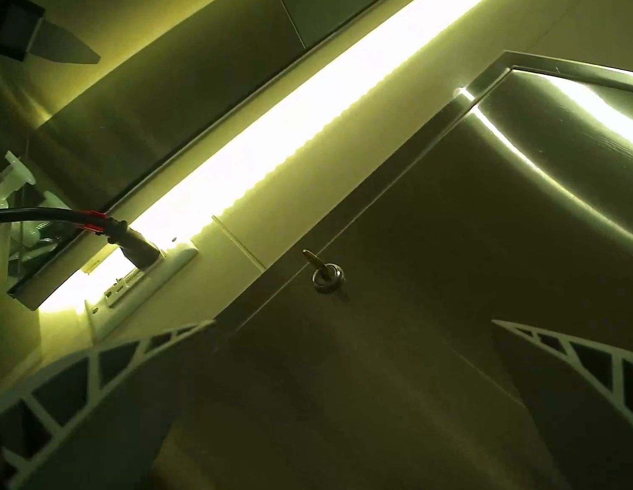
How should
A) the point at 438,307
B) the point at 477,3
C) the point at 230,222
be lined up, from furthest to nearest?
the point at 477,3 → the point at 230,222 → the point at 438,307

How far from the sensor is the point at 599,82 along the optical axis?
0.286 m

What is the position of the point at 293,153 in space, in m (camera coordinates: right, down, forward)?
(-0.025, -0.095, 0.421)

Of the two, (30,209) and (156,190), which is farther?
(156,190)

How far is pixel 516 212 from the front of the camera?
0.830 feet

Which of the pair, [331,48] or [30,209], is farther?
[331,48]

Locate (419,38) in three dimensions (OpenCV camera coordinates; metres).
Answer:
(0.126, -0.256, 0.475)

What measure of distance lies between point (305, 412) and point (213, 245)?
7.50 inches

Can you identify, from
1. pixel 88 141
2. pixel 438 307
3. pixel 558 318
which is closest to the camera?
pixel 558 318

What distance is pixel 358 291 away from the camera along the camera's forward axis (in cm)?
26.7

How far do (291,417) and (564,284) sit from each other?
17.2 centimetres

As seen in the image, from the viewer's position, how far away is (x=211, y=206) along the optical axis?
0.424 m

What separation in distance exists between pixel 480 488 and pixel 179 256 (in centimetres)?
30.1

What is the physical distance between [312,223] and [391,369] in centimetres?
14.6

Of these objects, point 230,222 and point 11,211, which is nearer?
point 11,211

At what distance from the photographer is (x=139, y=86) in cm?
92.3

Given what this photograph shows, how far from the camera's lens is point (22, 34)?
0.801 ft

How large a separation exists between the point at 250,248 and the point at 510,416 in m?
0.235

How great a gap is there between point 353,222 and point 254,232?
0.325 feet

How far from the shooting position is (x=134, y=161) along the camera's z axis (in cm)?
94.9

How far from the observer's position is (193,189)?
17.38 inches

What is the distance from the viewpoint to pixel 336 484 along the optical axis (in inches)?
8.16

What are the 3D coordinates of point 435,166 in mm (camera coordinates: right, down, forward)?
(91, -61, 307)
